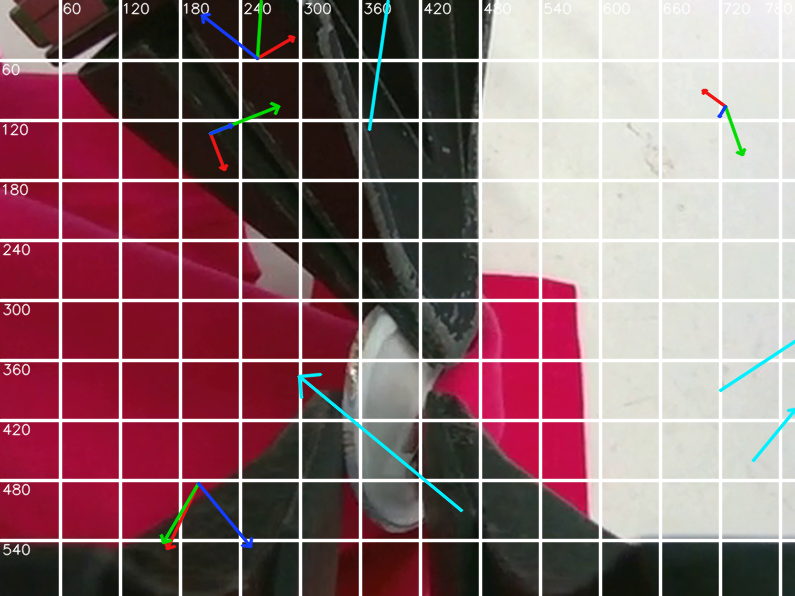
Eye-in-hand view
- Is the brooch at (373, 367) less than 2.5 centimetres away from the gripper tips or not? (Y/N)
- Y.
